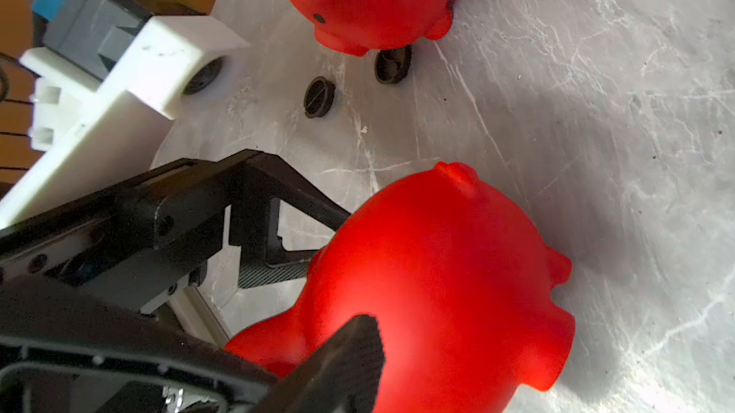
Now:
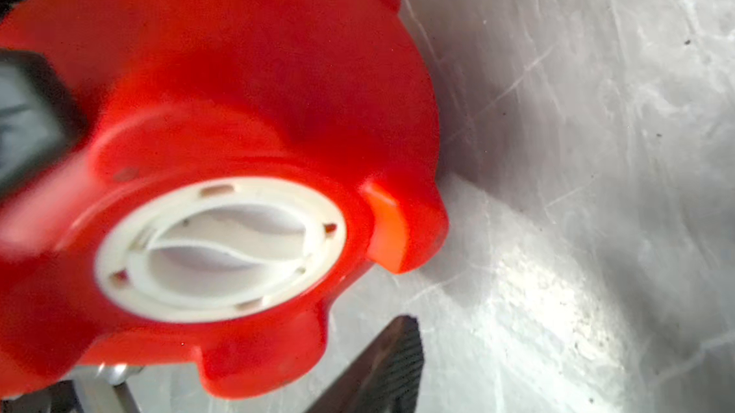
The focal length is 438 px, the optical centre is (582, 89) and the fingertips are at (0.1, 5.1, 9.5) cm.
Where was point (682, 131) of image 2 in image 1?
[652, 209]
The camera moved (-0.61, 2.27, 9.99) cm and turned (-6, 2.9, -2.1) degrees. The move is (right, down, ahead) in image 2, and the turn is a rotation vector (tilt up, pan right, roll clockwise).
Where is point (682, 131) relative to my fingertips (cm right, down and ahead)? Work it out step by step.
Match in image 1: (652, 209)
Lens distortion: small
Without the rotation = (652, 209) rotated by (6, -2.9, 2.1) degrees = (625, 162)
Parallax in x = 625 − 682 = -57 px
Pixels from centre = 625 − 582 = 43 px
Depth = (focal length × move right − pixels from centre × move ahead) / parallax = (438 × (-0.61) − 43 × 9.99) / (-57) = (-267.18 − 429.57) / (-57) = -696.75 / (-57) = 12.2 cm
Right of the camera = (x − centre x) × depth / focal length = (682 − 582) × 12.2 / 438 = 2.8 cm
Down from the camera = (y − centre y) × depth / focal length = (131 − 89) × 12.2 / 438 = 1.2 cm
Offset = (right, down, depth) − fingertips = (2.8, 1.2, 12.2) − (0.1, 5.1, 9.5) = (2.7, -3.9, 2.7) cm
If I closed now, would that point be between the fingertips? no
